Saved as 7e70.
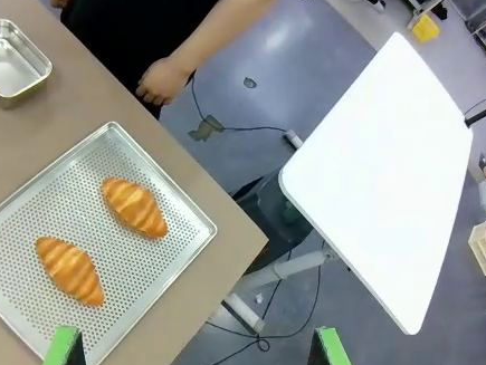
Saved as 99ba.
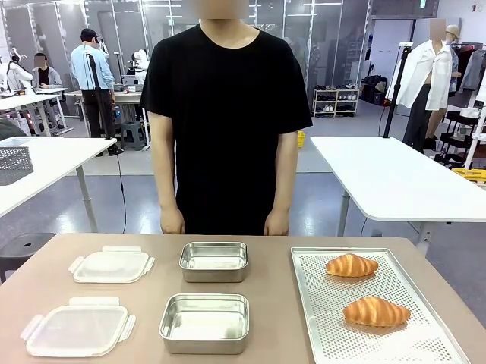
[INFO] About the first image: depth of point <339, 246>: 95.9 cm.
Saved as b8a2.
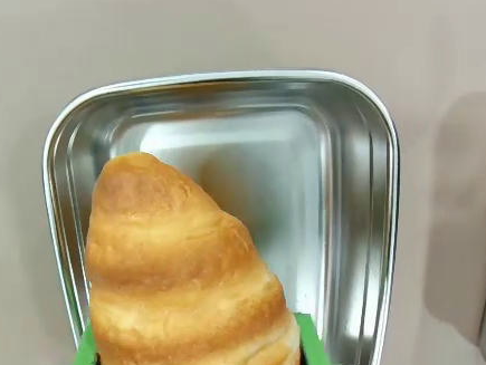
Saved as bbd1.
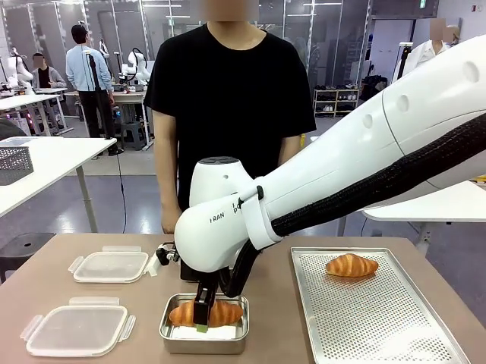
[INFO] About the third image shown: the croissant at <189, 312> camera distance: 9.1 cm.
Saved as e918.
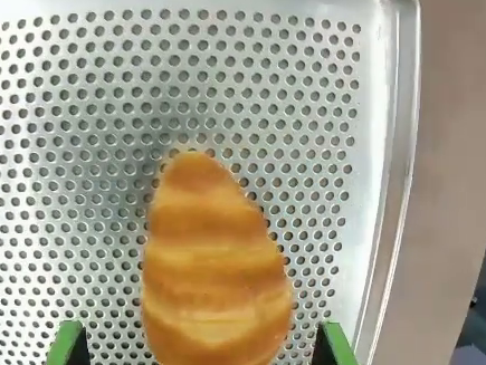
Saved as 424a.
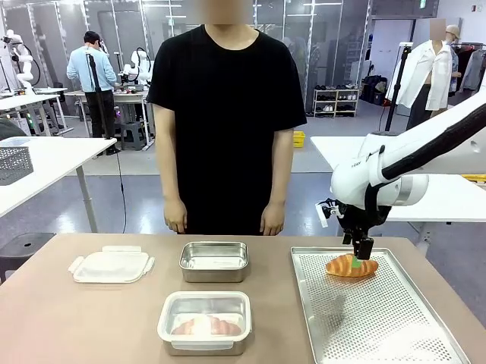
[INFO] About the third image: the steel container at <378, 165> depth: 15.0 cm.
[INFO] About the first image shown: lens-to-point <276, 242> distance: 151.7 cm.
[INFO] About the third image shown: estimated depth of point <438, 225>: 20.6 cm.
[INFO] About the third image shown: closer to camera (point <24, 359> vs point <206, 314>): Point <206, 314>.
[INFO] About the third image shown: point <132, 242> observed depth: 9.2 cm.
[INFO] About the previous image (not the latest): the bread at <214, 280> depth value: 15.2 cm.
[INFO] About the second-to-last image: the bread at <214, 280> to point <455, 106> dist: 16.1 cm.
